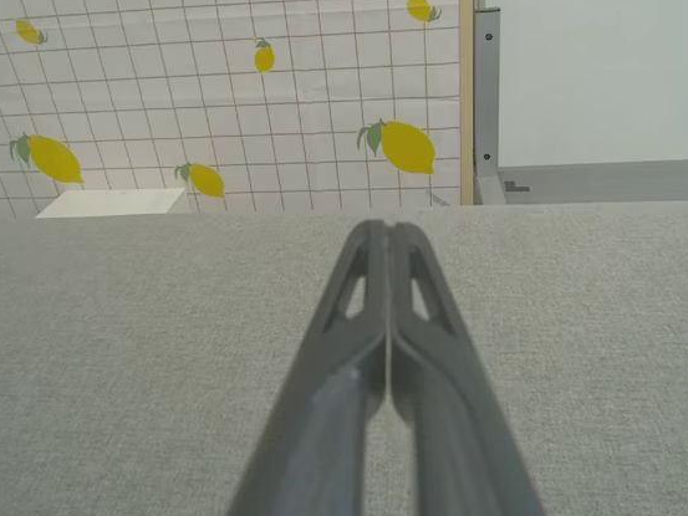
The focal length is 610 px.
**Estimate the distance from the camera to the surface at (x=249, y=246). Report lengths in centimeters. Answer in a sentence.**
I'd say 42 centimetres.

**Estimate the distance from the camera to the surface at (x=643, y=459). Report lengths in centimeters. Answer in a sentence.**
I'd say 25 centimetres.

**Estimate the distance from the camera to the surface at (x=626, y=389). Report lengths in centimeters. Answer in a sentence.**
I'd say 28 centimetres.

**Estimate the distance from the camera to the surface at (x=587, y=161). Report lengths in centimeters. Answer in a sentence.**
I'd say 107 centimetres.

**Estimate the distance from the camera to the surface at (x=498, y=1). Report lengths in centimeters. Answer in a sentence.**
I'd say 93 centimetres.

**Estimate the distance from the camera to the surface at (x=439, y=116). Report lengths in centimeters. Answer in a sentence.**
I'd say 89 centimetres.

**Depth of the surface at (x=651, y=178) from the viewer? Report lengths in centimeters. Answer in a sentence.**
It's about 108 centimetres away.

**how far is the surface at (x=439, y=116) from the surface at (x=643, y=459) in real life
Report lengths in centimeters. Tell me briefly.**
Looks like 71 centimetres.

